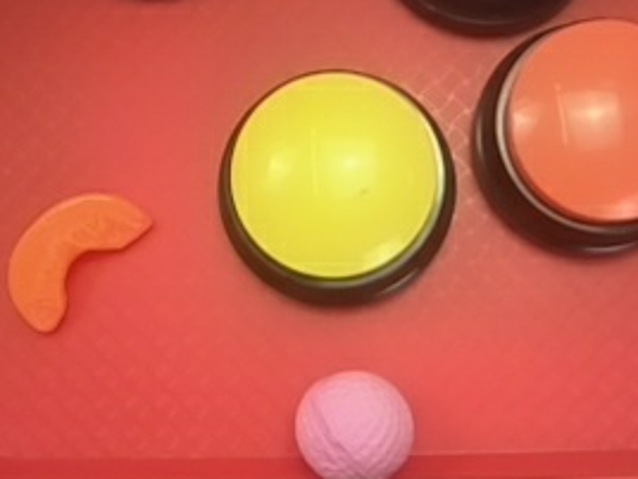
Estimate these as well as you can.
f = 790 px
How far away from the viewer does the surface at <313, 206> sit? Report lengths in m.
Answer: 0.269 metres
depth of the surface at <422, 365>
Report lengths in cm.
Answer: 28.8 centimetres
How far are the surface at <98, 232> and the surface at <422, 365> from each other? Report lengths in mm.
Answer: 129 millimetres
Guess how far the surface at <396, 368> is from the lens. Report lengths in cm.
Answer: 28.8 centimetres
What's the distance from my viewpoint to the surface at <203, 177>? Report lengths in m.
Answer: 0.304 metres
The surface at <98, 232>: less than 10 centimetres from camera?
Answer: No
